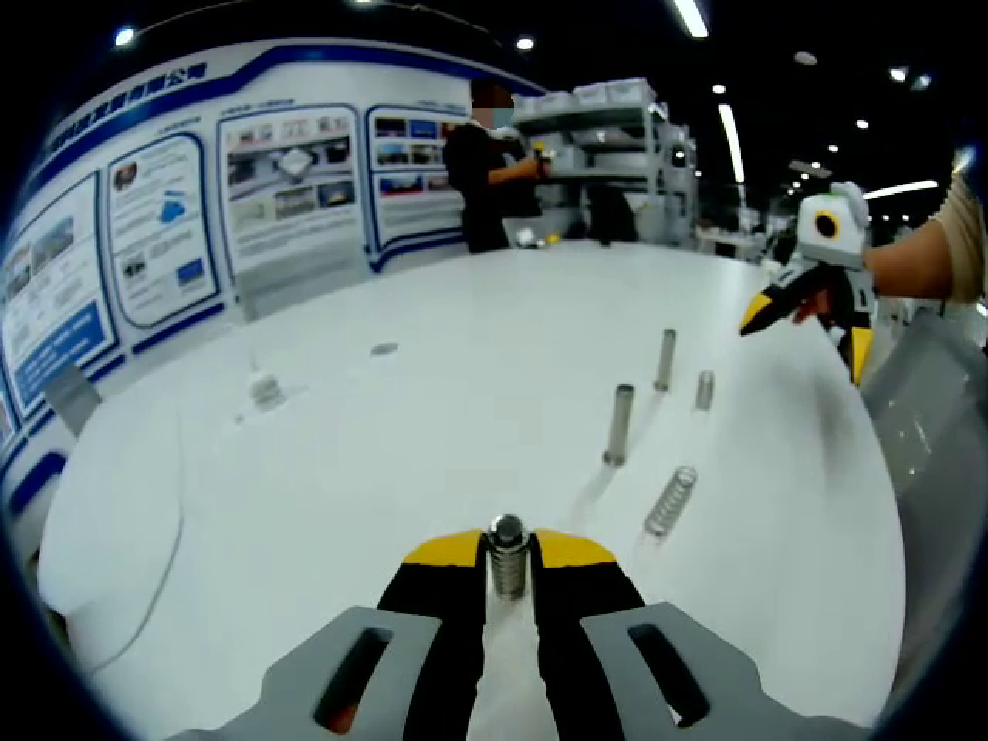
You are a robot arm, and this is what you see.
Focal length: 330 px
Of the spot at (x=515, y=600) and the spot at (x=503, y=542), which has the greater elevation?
the spot at (x=503, y=542)
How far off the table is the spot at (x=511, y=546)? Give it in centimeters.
roughly 5.4 cm
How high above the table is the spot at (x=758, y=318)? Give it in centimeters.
roughly 8.4 cm
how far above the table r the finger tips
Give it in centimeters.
roughly 5.1 cm
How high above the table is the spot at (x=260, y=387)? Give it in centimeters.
roughly 3.2 cm
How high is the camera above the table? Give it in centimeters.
roughly 15.8 cm
